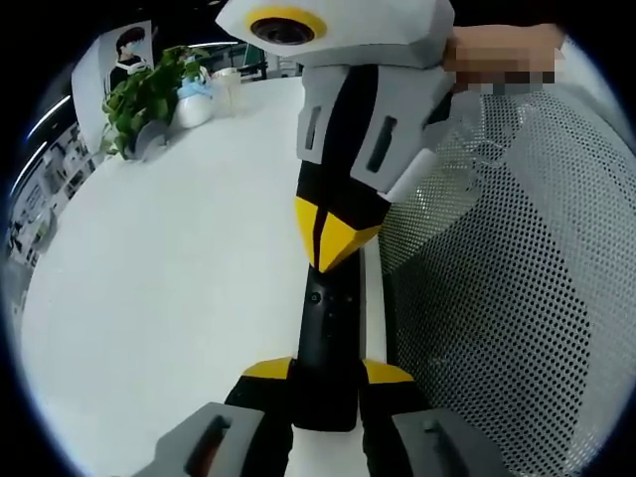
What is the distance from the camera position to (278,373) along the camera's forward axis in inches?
3.43

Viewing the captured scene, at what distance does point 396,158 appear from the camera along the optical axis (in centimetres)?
8.1

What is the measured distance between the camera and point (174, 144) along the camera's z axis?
340 mm

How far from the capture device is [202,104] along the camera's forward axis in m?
0.380

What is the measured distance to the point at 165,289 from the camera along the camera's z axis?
0.492 feet

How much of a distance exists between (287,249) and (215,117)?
0.515m

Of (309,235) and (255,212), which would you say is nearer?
(309,235)

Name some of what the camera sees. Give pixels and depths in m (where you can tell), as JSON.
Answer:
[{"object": "potted plant", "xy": [144, 94]}, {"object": "white desk", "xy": [169, 278], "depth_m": 0.156}, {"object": "black remote control", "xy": [328, 343], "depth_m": 0.121}]

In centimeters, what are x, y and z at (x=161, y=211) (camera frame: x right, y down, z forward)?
(-22.0, -5.5, 20.9)

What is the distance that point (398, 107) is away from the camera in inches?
2.70

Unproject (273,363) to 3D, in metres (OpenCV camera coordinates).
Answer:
(-0.028, 0.058, 0.096)

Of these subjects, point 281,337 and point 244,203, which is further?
point 244,203

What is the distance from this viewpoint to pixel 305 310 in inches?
5.50

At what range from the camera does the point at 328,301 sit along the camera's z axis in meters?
0.141

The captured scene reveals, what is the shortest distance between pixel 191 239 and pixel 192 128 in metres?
0.428

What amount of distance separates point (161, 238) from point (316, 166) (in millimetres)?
198

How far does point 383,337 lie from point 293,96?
66.2 centimetres

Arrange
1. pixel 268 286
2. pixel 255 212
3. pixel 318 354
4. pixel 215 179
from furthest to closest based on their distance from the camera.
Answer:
pixel 215 179, pixel 255 212, pixel 268 286, pixel 318 354
